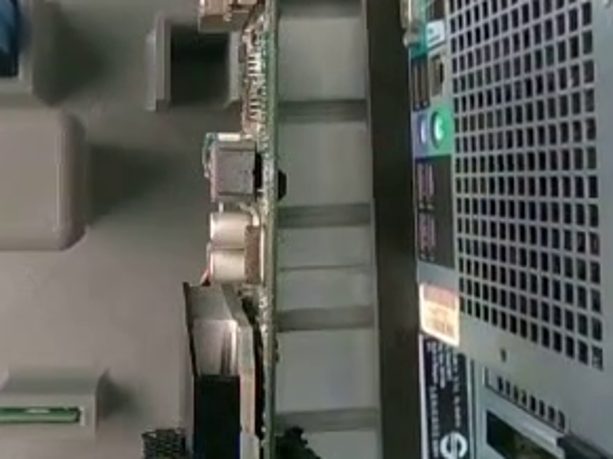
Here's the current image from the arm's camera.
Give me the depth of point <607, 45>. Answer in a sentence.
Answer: I'd estimate 17.9 centimeters.
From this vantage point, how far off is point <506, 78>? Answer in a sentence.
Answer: It's about 23.0 centimeters away.
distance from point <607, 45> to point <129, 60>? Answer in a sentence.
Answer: That's roughly 17.8 centimeters.
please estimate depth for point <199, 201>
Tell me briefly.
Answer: Looks like 30.9 centimeters.
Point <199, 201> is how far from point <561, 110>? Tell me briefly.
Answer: Approximately 14.6 centimeters.
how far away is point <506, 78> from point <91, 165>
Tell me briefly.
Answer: Roughly 15.1 centimeters in a straight line.
